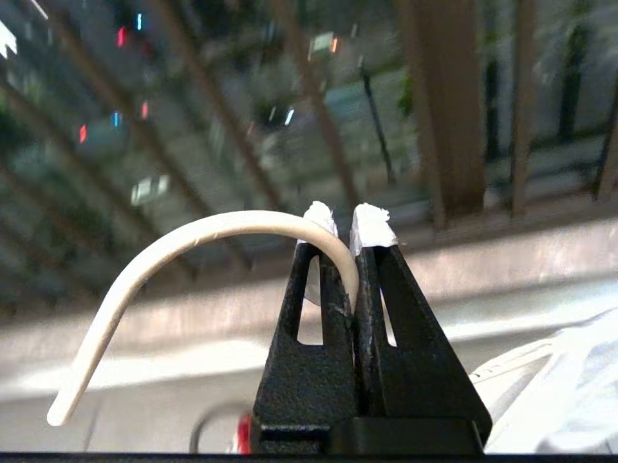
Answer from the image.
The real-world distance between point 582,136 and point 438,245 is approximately 28.5 centimetres.
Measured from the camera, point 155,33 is 49.8 centimetres away.
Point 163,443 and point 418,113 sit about 98.1 centimetres from each other.
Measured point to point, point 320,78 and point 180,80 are 18.5 centimetres apart.
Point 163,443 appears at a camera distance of 103.3 centimetres.
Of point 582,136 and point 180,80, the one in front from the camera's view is point 180,80.
